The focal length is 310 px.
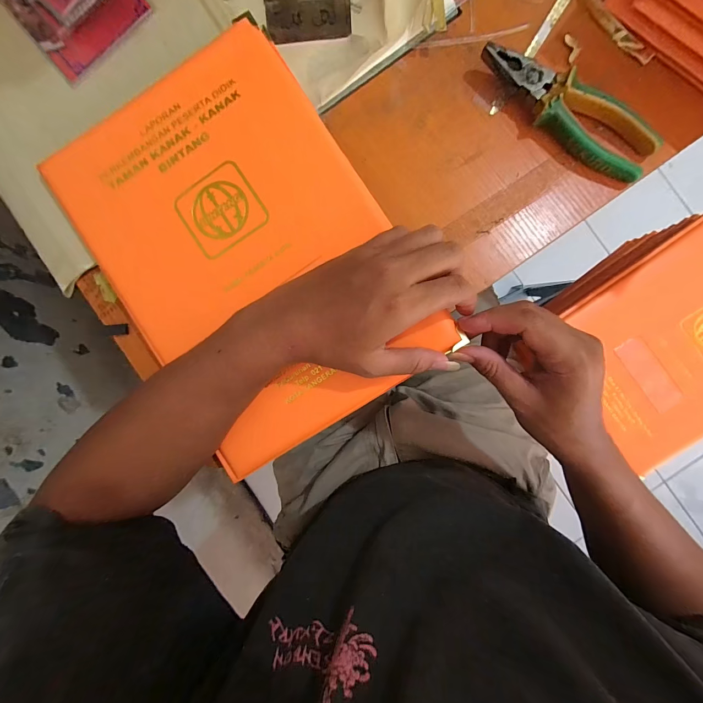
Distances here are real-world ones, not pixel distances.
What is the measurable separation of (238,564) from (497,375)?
0.69 meters

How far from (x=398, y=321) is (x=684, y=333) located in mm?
473

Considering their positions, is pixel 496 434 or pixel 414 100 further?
pixel 496 434

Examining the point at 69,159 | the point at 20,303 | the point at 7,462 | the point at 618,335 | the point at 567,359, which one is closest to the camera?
the point at 567,359

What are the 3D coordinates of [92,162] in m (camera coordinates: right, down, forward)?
(-0.224, -0.164, 0.273)

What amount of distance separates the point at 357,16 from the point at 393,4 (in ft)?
0.12

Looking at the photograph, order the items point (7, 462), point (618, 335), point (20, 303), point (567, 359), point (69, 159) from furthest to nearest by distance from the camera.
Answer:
point (20, 303) > point (7, 462) > point (618, 335) > point (69, 159) > point (567, 359)

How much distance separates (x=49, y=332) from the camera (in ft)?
2.50

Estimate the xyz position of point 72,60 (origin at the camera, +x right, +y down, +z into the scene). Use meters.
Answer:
(-0.263, -0.275, 0.299)

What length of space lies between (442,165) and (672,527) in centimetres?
38.7

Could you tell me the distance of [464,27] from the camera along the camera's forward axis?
296mm

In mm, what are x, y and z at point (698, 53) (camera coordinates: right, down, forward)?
(293, -252, 266)

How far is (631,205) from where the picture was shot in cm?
110.1

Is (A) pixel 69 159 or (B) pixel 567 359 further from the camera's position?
(A) pixel 69 159

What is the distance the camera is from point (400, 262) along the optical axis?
21.7 centimetres

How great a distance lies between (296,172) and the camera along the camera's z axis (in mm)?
269

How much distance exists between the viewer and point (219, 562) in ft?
2.08

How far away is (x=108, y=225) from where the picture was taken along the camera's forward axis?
278mm

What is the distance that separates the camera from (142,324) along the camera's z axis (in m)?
0.29

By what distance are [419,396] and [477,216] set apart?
0.26 meters

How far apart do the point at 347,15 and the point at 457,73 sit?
116mm

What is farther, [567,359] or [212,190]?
[212,190]

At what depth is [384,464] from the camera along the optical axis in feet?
1.35
